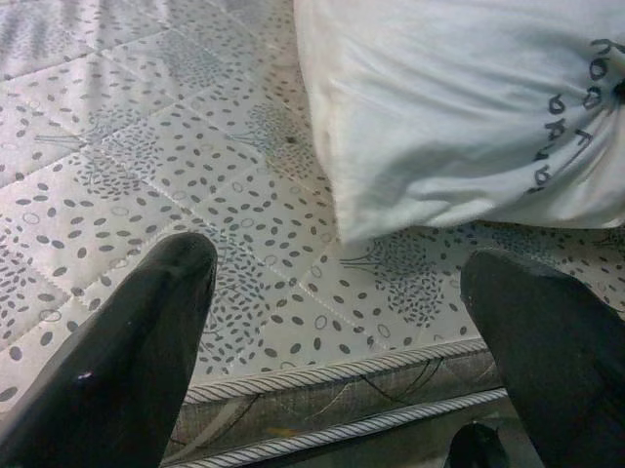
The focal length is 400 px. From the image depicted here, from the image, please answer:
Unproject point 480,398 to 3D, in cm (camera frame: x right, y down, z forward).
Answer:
(14.1, 14.3, 34.4)

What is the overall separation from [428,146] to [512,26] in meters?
0.09

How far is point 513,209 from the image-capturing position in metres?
0.28

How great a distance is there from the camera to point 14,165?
28.3 centimetres

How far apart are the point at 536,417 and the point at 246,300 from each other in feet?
0.71

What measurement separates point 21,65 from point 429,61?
0.34m

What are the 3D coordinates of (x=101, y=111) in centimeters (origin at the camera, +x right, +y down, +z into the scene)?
(-18.6, -10.5, 33.7)

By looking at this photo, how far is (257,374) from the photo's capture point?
0.25 metres

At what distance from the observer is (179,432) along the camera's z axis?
0.23 meters

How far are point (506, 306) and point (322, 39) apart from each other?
25.0 cm

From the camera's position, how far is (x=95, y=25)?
40.7cm

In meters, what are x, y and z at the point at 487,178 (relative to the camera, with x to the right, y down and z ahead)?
(0.111, -0.036, 0.260)

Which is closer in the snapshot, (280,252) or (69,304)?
(69,304)

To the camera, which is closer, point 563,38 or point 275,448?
point 563,38

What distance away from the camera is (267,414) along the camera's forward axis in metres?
0.25

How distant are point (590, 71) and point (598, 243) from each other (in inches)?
9.74

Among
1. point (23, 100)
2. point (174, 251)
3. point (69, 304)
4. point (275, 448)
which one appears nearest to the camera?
point (174, 251)

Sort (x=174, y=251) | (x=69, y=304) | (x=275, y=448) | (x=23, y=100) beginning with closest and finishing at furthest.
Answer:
(x=174, y=251) < (x=69, y=304) < (x=275, y=448) < (x=23, y=100)

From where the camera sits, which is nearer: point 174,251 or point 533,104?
point 174,251

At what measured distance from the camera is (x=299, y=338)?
268mm

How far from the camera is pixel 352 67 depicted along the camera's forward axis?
258 mm

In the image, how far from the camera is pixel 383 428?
0.31 meters

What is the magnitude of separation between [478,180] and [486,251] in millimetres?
175
